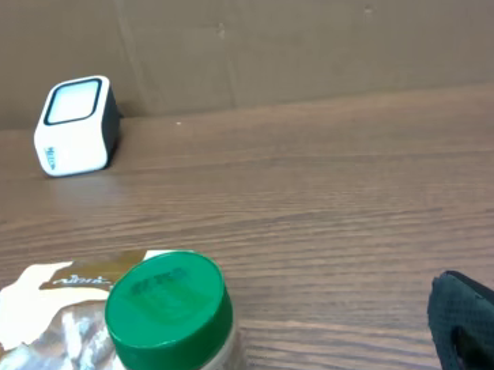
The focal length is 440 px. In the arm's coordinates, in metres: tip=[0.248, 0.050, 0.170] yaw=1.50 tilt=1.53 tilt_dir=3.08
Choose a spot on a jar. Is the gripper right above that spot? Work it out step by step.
Jar: pixel (170, 309)
Spot straight below the gripper: below the image
Offset right in the image ≈ -0.046 m
Offset up in the image ≈ 0.089 m
Image right, in the arm's axes = (cos(yaw), sin(yaw)) = (cos(1.50), sin(1.50)) = (0.071, 0.997)
Image up, in the arm's axes = (-sin(yaw), cos(yaw)) = (-0.997, 0.071)
Move = offset right × image right + offset up × image up = -0.046 × (0.071, 0.997) + 0.089 × (-0.997, 0.071) = (-0.092, -0.040) m
New position = tip + move = (0.248, 0.050) + (-0.092, -0.040) = (0.156, 0.010) m
Length of the move = √((-0.092)² + (-0.040)²) = 0.100 m
Lined up (within 0.02 m)? 0.100 ≥ 0.02, so no
